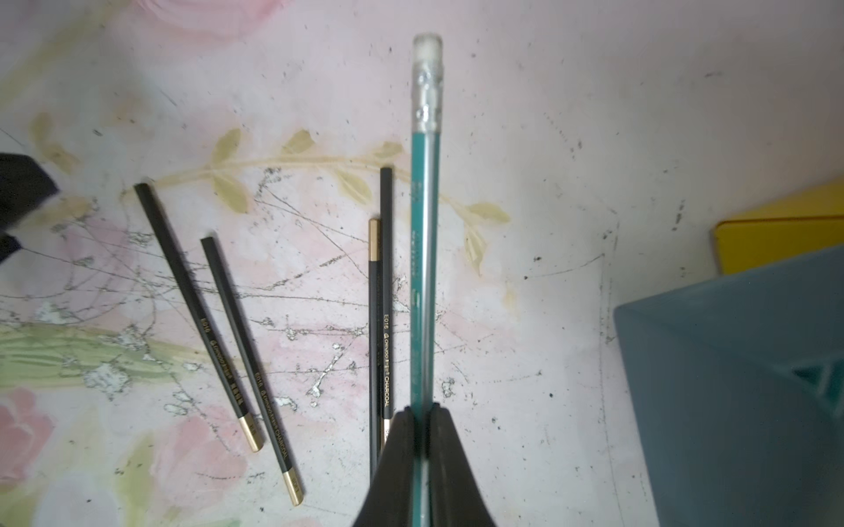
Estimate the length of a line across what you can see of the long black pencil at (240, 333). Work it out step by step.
True size ≈ 17.5 cm
Edges: (207, 237), (300, 503)
Size in the image = √((300 − 207)² + (503 − 237)²) = 282 px
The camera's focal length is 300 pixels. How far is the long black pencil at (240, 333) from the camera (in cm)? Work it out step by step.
Distance = focal length × true size / size in the image = 300 × 17.5 / 282 = 18.6 cm
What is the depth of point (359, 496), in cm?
20.6
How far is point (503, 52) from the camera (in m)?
0.186
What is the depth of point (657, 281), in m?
0.199
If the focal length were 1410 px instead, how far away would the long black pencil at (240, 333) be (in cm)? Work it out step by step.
Distance = focal length × true size / size in the image = 1410 × 17.5 / 282 = 87.5 cm
